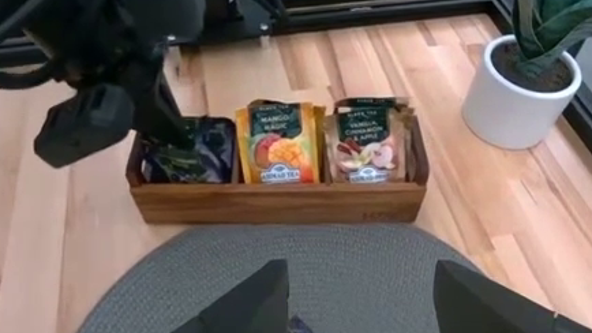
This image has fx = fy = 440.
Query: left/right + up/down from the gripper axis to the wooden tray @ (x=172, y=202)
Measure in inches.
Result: Left 5.5 inches / down 2.9 inches.
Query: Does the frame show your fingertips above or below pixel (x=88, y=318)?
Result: Above.
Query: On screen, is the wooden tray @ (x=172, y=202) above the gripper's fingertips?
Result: Yes.
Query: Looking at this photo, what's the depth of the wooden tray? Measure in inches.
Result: 14.5 inches.
